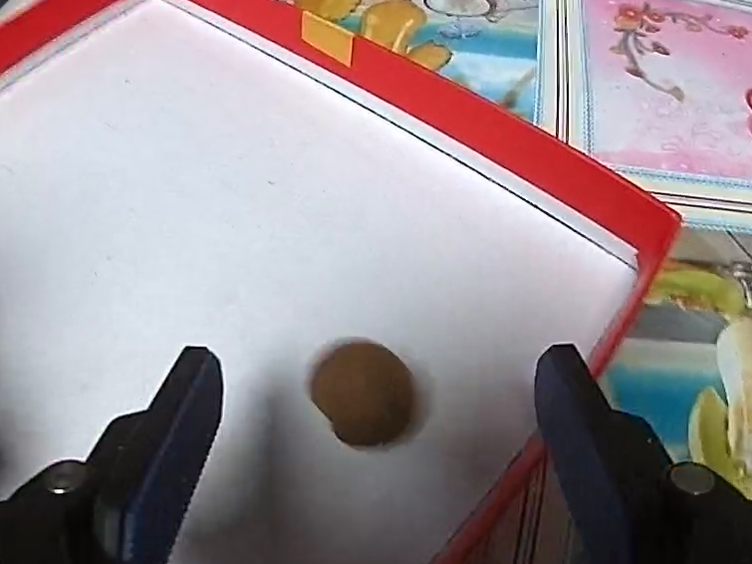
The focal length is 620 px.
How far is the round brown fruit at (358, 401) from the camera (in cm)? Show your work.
Physical size ≈ 2.4 cm
Edges: (330, 430), (401, 359)
Size in the image = √((401 − 330)² + (430 − 359)²) = 100 px
Depth = focal length × physical size / size in the image = 620 × 2.4 / 100 = 14.9 cm
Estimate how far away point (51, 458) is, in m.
0.130
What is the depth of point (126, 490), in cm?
7.2
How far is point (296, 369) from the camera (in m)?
0.147
